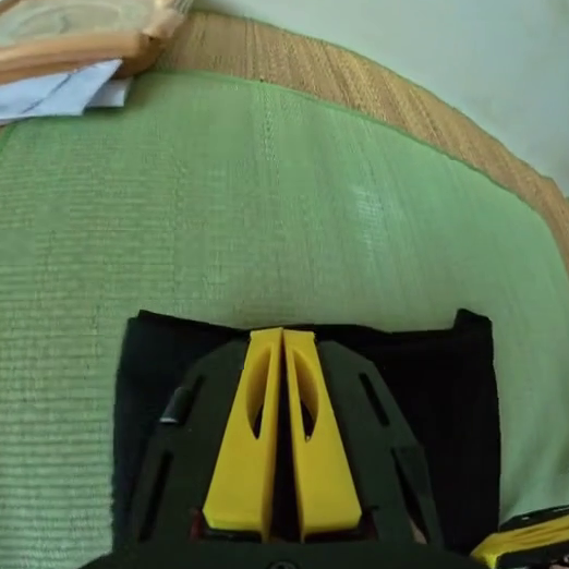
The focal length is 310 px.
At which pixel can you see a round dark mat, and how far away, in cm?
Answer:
Round dark mat not found
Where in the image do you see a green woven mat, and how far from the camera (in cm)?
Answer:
(192,215), 31.0 cm
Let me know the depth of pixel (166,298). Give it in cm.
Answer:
26.1
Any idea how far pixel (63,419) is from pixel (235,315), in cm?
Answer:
17.2
